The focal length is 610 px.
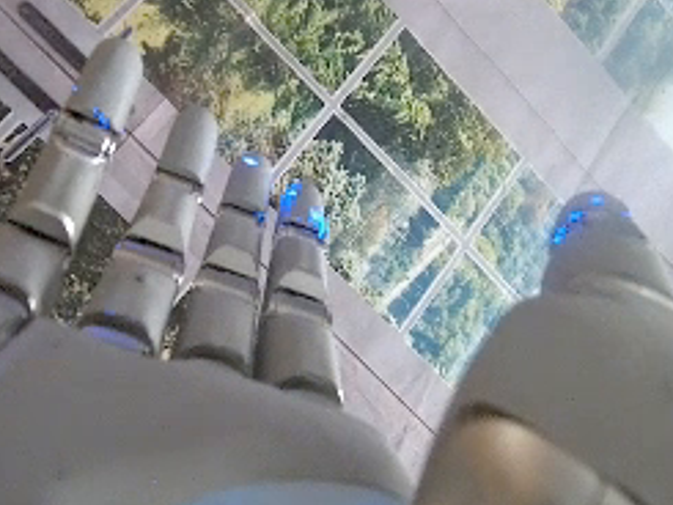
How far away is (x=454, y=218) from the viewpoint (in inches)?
25.56

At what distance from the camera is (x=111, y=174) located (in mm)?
529

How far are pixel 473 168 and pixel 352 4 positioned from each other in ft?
0.665

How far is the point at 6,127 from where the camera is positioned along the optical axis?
50.0cm

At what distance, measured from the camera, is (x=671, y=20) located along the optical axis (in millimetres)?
757

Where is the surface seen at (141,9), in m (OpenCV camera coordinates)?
(-0.180, -0.206, 0.541)

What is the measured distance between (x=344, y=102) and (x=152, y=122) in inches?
7.46

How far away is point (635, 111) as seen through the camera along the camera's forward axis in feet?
2.406

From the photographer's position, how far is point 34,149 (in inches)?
19.95

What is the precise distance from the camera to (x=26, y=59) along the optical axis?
0.505m

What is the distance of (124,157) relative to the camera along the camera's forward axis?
0.533 m

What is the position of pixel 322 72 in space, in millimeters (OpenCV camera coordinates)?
(-15, -167, 603)

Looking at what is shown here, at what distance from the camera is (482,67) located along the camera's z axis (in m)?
0.663

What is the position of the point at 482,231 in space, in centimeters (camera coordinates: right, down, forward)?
(15.1, -2.2, 65.9)
